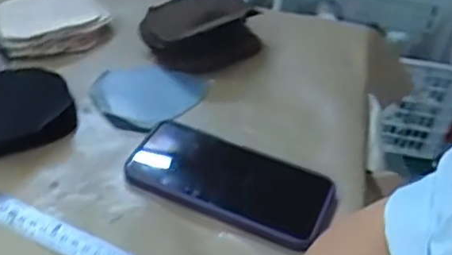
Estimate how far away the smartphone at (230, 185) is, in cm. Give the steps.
Opposite edges: (138, 146), (330, 222)
Real size across the view: about 17.4 cm
Size in the image = sqrt((330 - 138)^2 + (222 - 146)^2) = 206 px
Focal length: about 600 px
Depth = focal length * real size / size in the image = 600 * 17.4 / 206 = 50.7 cm
